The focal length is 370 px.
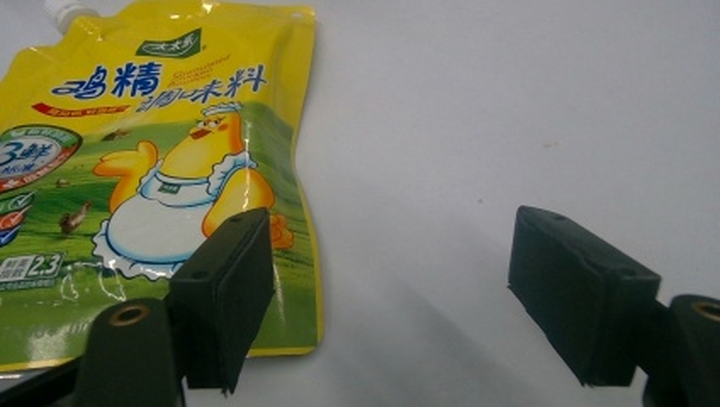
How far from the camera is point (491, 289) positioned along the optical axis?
13.2 cm

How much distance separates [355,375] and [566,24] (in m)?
0.242

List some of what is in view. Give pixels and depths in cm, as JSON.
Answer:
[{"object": "pouch", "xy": [160, 170], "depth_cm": 13.1}]

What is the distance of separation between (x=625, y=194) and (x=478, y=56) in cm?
10.6

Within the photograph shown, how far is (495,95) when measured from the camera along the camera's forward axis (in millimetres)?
190

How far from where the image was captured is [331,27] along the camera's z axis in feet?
0.734

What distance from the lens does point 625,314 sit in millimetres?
64

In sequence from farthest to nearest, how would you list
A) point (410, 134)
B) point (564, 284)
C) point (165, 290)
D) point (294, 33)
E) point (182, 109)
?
point (294, 33) > point (410, 134) > point (182, 109) > point (165, 290) > point (564, 284)

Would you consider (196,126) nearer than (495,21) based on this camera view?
Yes

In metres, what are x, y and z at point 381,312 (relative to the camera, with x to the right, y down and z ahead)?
(0.007, 0.038, 0.126)

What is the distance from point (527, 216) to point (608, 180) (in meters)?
0.101

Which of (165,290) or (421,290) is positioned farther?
(421,290)

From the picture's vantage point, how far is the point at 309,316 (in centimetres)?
11.9

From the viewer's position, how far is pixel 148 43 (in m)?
0.188

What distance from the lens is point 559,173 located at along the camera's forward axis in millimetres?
162

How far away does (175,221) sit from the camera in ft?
0.389

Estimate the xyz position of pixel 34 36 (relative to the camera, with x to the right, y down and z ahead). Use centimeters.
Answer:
(-19.0, -9.8, 21.5)

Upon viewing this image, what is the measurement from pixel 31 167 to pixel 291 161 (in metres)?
0.094
